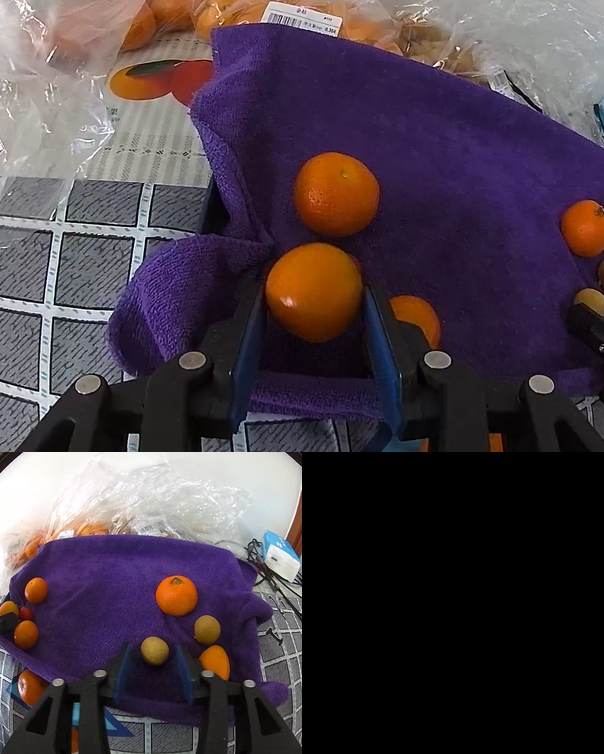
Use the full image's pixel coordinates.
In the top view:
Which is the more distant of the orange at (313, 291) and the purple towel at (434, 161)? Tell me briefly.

The purple towel is further away.

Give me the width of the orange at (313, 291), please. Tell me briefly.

Best guess: 0.031 m.

